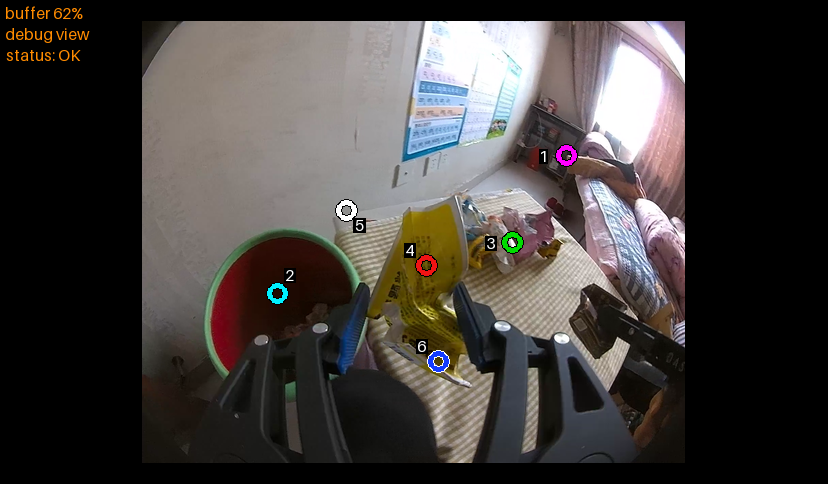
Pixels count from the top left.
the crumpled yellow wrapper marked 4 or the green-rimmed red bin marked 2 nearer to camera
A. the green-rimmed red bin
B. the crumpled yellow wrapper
B. the crumpled yellow wrapper
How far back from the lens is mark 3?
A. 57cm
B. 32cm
B. 32cm
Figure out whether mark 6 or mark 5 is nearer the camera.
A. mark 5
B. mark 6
B. mark 6
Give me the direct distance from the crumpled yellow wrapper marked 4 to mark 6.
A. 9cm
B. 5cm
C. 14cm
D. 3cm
B. 5cm
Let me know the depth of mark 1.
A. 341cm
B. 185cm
B. 185cm
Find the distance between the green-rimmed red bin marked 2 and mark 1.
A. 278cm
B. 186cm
A. 278cm
